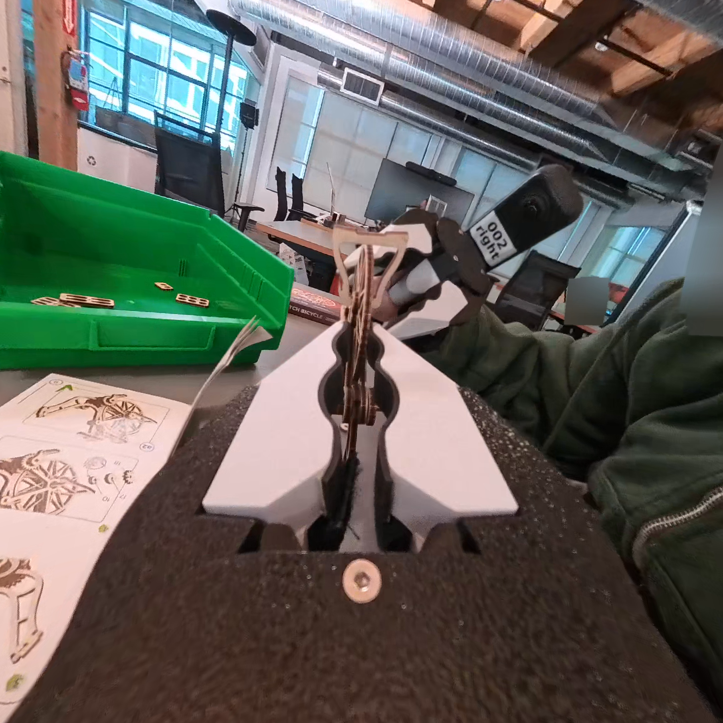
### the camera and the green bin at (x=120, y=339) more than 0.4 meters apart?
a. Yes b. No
b. No

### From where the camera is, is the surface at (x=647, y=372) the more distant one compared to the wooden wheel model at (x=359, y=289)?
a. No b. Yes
b. Yes

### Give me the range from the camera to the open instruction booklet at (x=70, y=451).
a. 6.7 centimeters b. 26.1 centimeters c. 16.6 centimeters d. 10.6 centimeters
c. 16.6 centimeters

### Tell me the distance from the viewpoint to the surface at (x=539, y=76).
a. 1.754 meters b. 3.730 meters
b. 3.730 meters

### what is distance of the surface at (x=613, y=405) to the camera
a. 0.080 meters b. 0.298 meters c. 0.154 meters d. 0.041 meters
b. 0.298 meters

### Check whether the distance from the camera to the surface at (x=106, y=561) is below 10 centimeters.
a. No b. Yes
b. Yes

